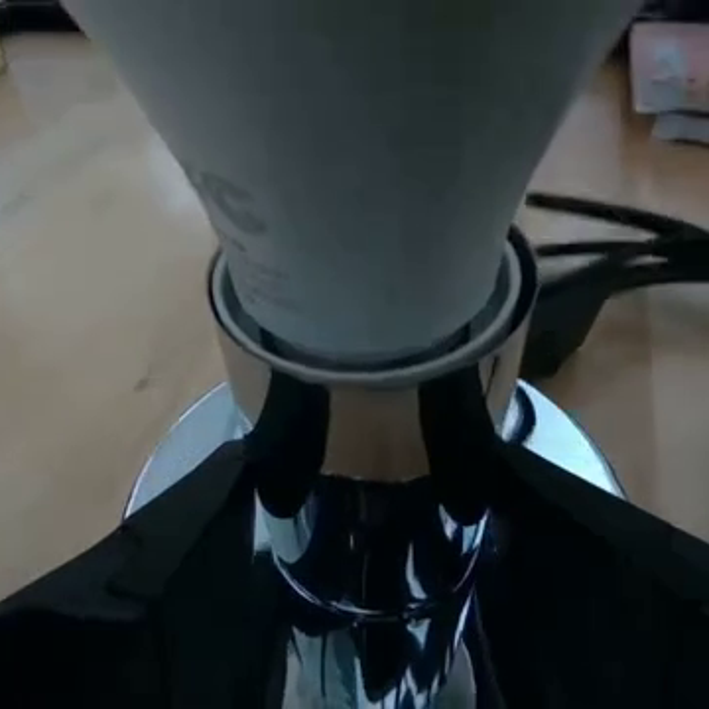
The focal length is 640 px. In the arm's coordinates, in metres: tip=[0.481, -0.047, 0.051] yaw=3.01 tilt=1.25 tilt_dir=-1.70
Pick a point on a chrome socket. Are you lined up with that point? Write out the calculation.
Chrome socket: pixel (363, 516)
Where the gripper would land, going straight down: (359, 607)
Error right in the image ≈ -0.003 m
Error up in the image ≈ -0.016 m, after correcting for the viewing angle (in raw pixels, the point is above the landing spot)
Image right, in the arm's axes = (cos(yaw), sin(yaw)) = (cos(3.01), sin(3.01)) = (-0.991, 0.131)
Image up, in the arm's axes = (-sin(yaw), cos(yaw)) = (-0.131, -0.991)
Move = error right · image right + error up · image up = -0.003 · (-0.991, 0.131) + (-0.016) · (-0.131, -0.991) = (0.005, 0.015) m
Target = tip + move = (0.481, -0.047) + (0.005, 0.015) = (0.486, -0.032) m
Length of the move = √(0.005² + 0.015²) = 0.016 m
Lined up (within 0.02 m)? 0.016 < 0.02, so yes
